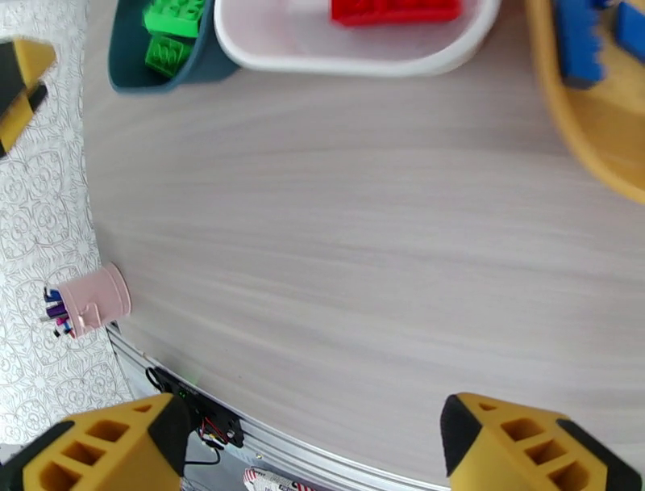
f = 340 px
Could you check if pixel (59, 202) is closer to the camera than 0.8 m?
Yes.

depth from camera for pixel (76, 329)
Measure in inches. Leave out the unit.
15.2

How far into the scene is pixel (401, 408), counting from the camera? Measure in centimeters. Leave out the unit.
25.4

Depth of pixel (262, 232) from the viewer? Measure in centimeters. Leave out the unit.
27.9

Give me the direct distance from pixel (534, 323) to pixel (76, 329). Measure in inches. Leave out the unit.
21.3

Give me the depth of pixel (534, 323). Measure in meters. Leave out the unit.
0.181

